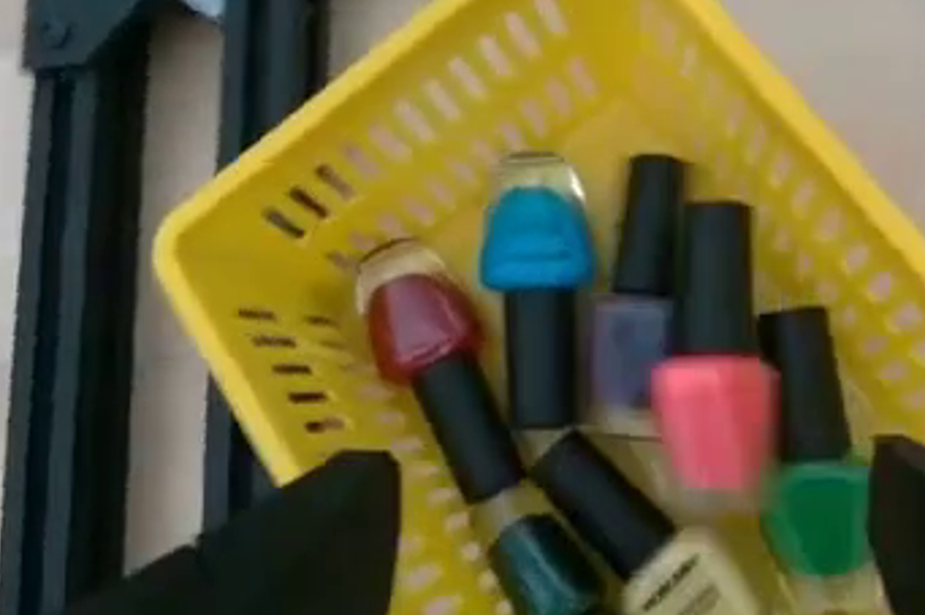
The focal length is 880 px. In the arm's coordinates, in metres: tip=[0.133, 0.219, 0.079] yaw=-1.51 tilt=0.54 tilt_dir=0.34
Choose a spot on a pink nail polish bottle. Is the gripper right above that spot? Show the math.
Pink nail polish bottle: at (712, 418)
Spot straight below the gripper: (658, 465)
Gap right in the picture ≈ 0.011 m
Gap up in the picture ≈ 0.008 m
Picture right, in the arm's axes = (cos(yaw), sin(yaw)) = (cos(-1.51), sin(-1.51)) = (0.061, -0.998)
Picture up, in the arm's axes = (-sin(yaw), cos(yaw)) = (0.998, 0.061)
Move = gap right × picture right + gap up × picture up = 0.011 × (0.061, -0.998) + 0.008 × (0.998, 0.061) = (0.009, -0.010) m
Goal = tip + move = (0.133, 0.219) + (0.009, -0.010) = (0.142, 0.209) m
Length of the move = √(0.009² + (-0.010)²) = 0.013 m
Lined up (within 0.02 m)? 0.013 < 0.02, so yes
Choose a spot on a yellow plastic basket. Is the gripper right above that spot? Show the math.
Yellow plastic basket: at (326, 223)
Spot straight below the gripper: (658, 465)
Gap right in the picture ≈ -0.070 m
Gap up in the picture ≈ 0.051 m
Picture right, in the arm's axes = (cos(yaw), sin(yaw)) = (cos(-1.51), sin(-1.51)) = (0.061, -0.998)
Picture up, in the arm's axes = (-sin(yaw), cos(yaw)) = (0.998, 0.061)
Move = gap right × picture right + gap up × picture up = -0.070 × (0.061, -0.998) + 0.051 × (0.998, 0.061) = (0.047, 0.073) m
Goal = tip + move = (0.133, 0.219) + (0.047, 0.073) = (0.180, 0.292) m
Length of the move = √(0.047² + 0.073²) = 0.087 m
Lined up (within 0.02 m)? 0.087 ≥ 0.02, so no
